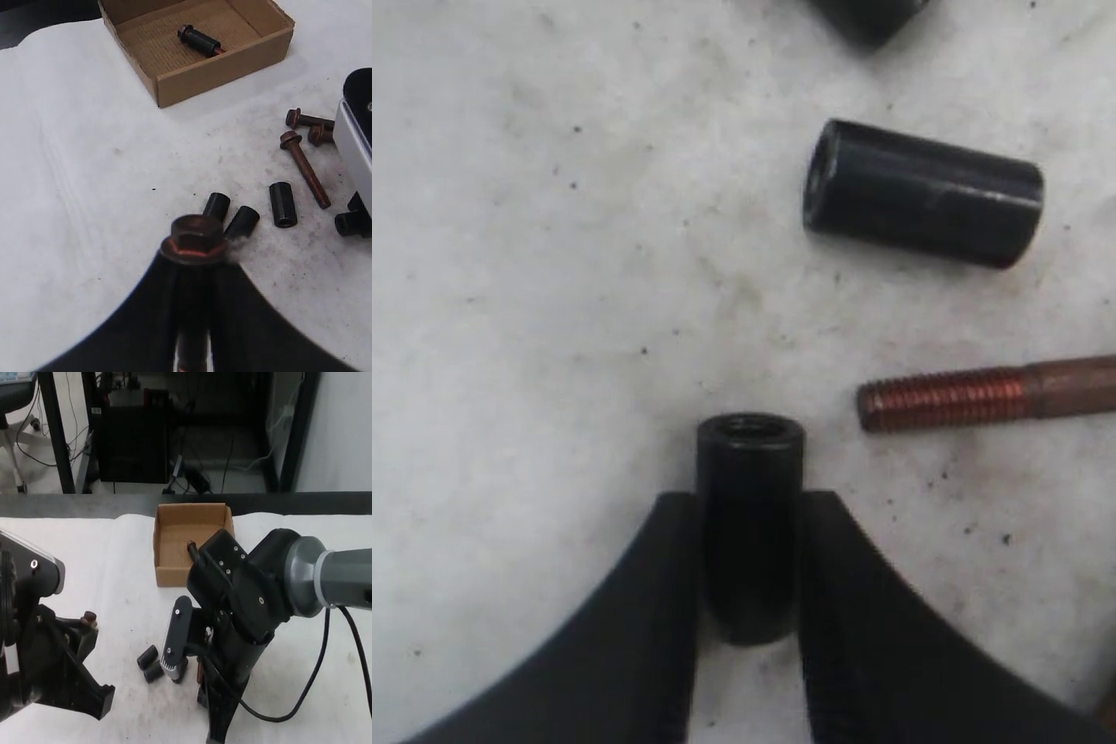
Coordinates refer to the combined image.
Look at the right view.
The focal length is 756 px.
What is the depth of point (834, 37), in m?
0.124
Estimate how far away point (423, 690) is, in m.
0.132
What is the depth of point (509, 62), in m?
0.120
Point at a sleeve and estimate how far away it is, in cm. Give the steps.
Location: (751, 458)
Endpoints: (751, 413), (751, 645)
Span in pixels = 645 - 413 = 232 px
Real span ≈ 3.6 cm
Depth = focal length × real span / span in pixels = 756 × 3.6 / 232 = 11.7 cm
